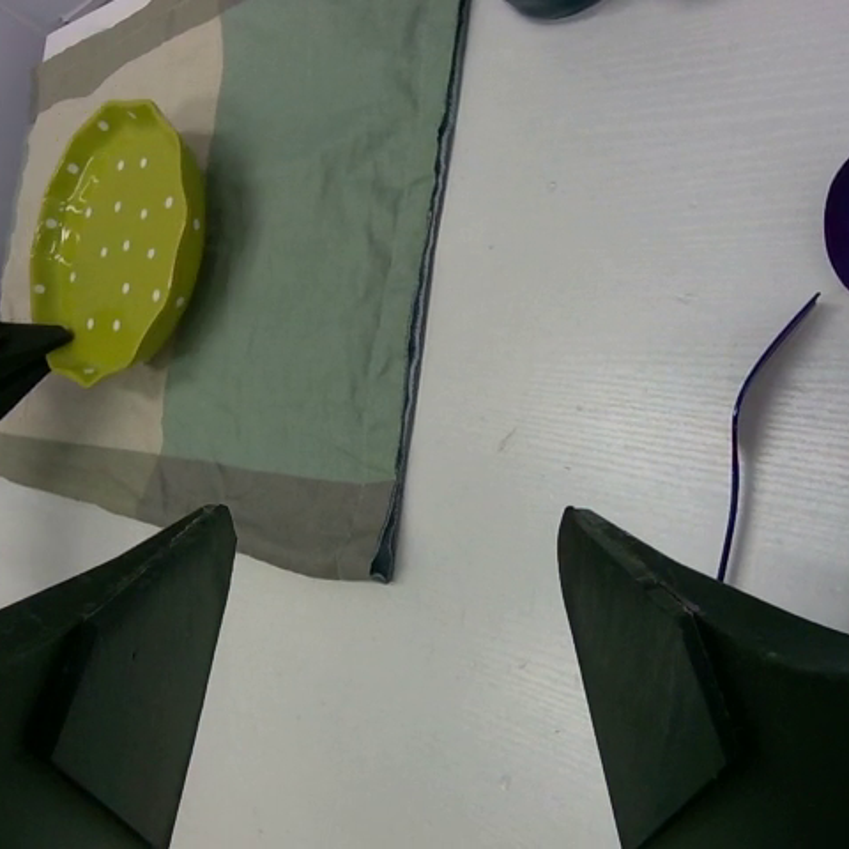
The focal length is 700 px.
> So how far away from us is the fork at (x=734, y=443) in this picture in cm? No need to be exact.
25 cm
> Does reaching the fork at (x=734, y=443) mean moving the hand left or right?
Right
